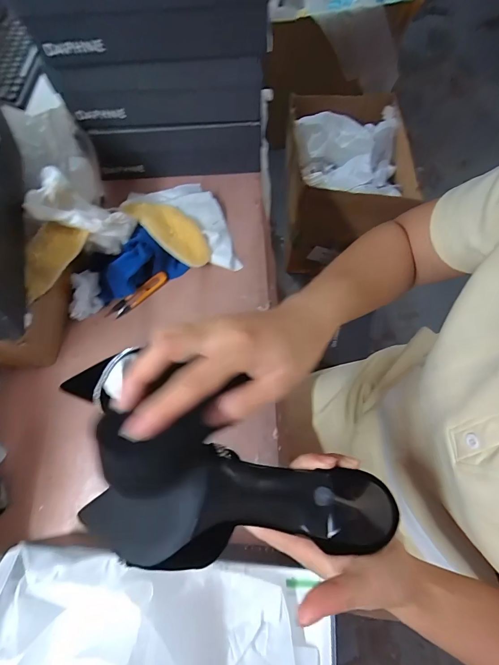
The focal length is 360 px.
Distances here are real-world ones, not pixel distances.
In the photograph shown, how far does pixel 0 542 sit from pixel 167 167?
0.587m

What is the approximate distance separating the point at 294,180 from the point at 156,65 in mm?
618

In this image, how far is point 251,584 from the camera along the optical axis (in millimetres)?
359

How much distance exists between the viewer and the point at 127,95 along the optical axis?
1.688 feet

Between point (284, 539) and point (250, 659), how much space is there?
7.38 inches

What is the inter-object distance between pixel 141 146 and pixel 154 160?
0.031 meters

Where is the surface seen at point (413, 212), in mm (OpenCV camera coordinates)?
(171, -126, 372)

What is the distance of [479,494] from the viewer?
280 mm

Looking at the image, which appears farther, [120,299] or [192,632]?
[120,299]

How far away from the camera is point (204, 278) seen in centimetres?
53.8

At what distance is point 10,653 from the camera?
28.4cm

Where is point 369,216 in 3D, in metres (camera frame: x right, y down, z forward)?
(0.351, -0.340, 1.043)

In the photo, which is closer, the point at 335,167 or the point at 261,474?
the point at 261,474

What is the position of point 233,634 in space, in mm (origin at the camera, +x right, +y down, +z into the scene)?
(-15, 291, 343)

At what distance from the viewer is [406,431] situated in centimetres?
41.7

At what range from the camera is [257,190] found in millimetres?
596

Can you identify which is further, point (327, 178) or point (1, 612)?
point (327, 178)

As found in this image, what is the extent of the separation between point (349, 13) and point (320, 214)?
0.807 metres

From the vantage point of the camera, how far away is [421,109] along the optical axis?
1.555m

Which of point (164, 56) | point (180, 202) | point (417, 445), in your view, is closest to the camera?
point (417, 445)

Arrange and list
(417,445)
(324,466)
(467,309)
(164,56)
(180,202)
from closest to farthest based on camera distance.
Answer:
(324,466)
(467,309)
(417,445)
(164,56)
(180,202)

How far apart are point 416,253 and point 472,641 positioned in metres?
0.326

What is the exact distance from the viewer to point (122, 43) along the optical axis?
0.447 meters
